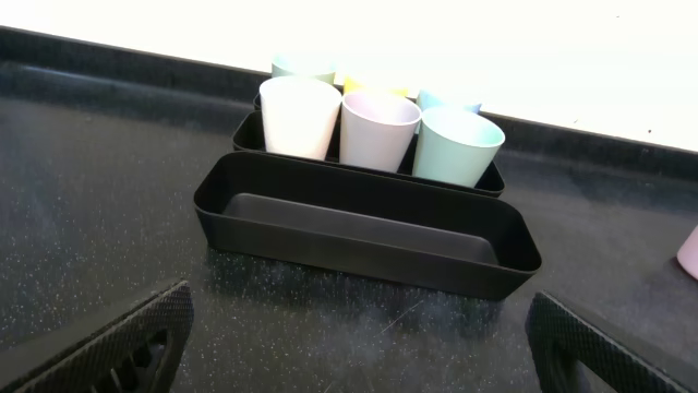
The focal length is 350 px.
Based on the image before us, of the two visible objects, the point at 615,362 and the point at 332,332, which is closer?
the point at 615,362

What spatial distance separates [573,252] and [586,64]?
24.1 centimetres

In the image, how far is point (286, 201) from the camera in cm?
33.5

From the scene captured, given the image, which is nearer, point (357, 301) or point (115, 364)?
point (115, 364)

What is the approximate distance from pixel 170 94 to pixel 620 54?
1.849 feet

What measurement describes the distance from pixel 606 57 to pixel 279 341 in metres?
0.479

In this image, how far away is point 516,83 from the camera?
43.9cm

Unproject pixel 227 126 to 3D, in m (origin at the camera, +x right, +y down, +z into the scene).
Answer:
(-0.138, -0.086, 0.427)

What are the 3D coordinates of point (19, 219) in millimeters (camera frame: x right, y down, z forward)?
(-250, 17, 271)

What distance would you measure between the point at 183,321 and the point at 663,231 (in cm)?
50.3

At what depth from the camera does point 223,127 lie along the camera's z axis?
424 millimetres

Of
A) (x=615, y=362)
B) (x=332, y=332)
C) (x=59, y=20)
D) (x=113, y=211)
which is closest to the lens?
(x=615, y=362)

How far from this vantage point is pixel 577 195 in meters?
0.425

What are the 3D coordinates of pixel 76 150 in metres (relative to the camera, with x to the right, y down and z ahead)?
(-0.265, -0.048, 0.351)

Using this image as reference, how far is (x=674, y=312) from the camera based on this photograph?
29.4cm

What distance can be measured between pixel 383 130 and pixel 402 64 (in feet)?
0.550

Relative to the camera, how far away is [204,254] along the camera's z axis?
27.2cm

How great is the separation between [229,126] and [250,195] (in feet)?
0.444

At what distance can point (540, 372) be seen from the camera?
9.1cm

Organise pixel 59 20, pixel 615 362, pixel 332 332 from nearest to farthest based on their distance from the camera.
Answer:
pixel 615 362 → pixel 332 332 → pixel 59 20

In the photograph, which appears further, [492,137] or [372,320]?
[492,137]

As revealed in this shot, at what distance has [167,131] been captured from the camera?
401 mm

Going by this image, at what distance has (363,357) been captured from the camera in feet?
0.736
